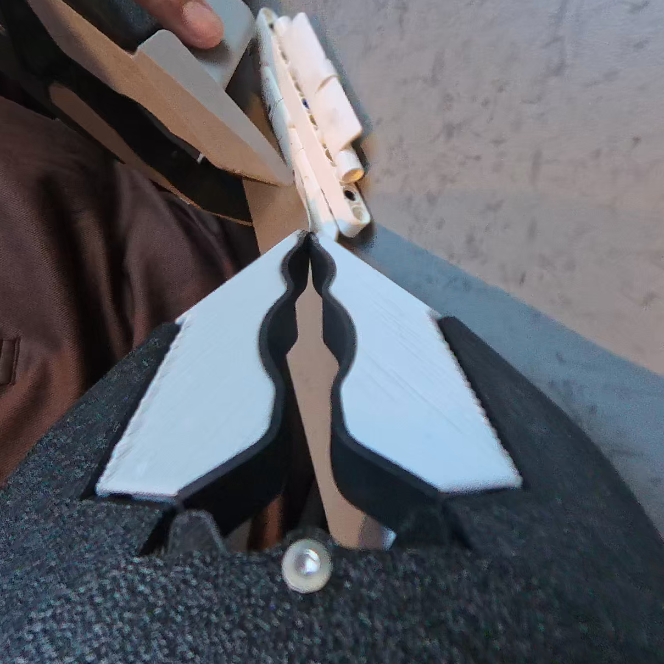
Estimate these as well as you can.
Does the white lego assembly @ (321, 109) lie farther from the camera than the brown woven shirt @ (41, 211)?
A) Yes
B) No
B) No
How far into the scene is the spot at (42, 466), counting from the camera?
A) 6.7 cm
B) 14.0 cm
A) 6.7 cm
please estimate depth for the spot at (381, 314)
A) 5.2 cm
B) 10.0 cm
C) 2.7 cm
B) 10.0 cm
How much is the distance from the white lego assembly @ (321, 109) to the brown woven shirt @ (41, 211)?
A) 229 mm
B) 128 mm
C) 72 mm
A) 229 mm
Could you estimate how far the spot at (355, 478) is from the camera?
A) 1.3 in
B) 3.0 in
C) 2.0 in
B) 3.0 in
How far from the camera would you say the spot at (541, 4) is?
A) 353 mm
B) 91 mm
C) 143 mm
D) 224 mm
B) 91 mm
